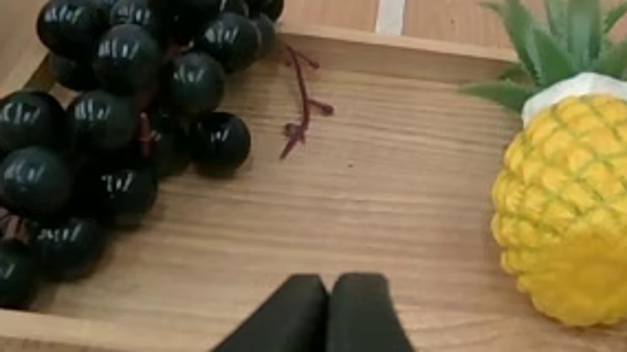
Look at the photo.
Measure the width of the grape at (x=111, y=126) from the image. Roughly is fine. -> Something like 2 cm.
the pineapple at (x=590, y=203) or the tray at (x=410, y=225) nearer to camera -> The pineapple is in front.
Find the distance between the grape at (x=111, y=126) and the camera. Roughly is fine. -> Somewhere near 25 cm.
